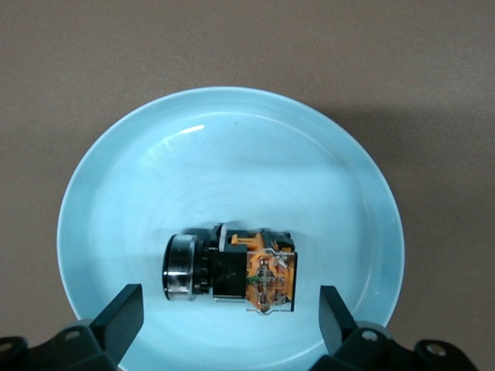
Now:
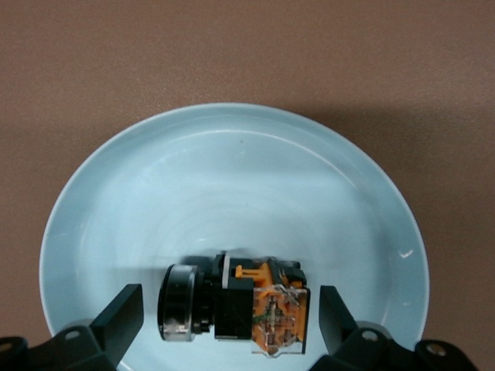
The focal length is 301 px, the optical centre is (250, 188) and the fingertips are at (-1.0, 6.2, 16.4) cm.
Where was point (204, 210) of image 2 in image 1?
[203, 186]
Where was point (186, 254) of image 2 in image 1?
[187, 226]
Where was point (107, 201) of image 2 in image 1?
[115, 179]
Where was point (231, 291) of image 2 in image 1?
[227, 255]
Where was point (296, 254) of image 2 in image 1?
[287, 226]
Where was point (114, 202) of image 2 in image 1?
[121, 180]
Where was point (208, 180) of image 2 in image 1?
[207, 159]
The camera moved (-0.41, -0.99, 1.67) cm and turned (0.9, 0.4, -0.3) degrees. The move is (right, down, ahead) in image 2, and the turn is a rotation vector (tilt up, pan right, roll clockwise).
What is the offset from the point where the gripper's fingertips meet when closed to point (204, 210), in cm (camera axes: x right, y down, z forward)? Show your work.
Same point in image 1: (203, 186)
Lens distortion: small
With the camera's turn undone = (203, 186) rotated by (-0.9, -0.4, 0.3) degrees = (201, 190)
Parallax in y = 190 − 210 = -20 px
Pixels from centre = 190 − 188 = 2 px
Depth = (focal length × move down − pixels from centre × move ahead) ÷ parallax = (301 × (-0.99) − 2 × 1.67) ÷ (-20) = (-297.99 − 3.34) ÷ (-20) = -301.33 ÷ (-20) = 15.1 cm
Right of the camera = (x − centre x) × depth ÷ focal length = (204 − 250) × 15.1 ÷ 301 = -2.3 cm
Down from the camera = (y − centre y) × depth ÷ focal length = (210 − 188) × 15.1 ÷ 301 = 1.1 cm
From the fingertips = (right, down, depth) − fingertips = (-2.3, 1.1, 15.1) − (-1.0, 6.2, 16.4) = (-1.3, -5.1, -1.3) cm
Between the fingers? no
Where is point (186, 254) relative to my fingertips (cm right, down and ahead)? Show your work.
Same point in image 1: (187, 226)
Lens distortion: small
With the camera's turn undone = (187, 226) rotated by (-0.9, -0.4, 0.3) degrees = (184, 231)
Parallax in y = 231 − 254 = -23 px
Pixels from centre = 231 − 188 = 43 px
Depth = (focal length × move down − pixels from centre × move ahead) ÷ parallax = (301 × (-0.99) − 43 × 1.67) ÷ (-23) = (-297.99 − 71.81) ÷ (-23) = -369.8 ÷ (-23) = 16.1 cm
Right of the camera = (x − centre x) × depth ÷ focal length = (186 − 250) × 16.1 ÷ 301 = -3.4 cm
Down from the camera = (y − centre y) × depth ÷ focal length = (254 − 188) × 16.1 ÷ 301 = 3.5 cm
From the fingertips = (right, down, depth) − fingertips = (-3.4, 3.5, 16.1) − (-1.0, 6.2, 16.4) = (-2.4, -2.7, -0.3) cm
Between the fingers? no
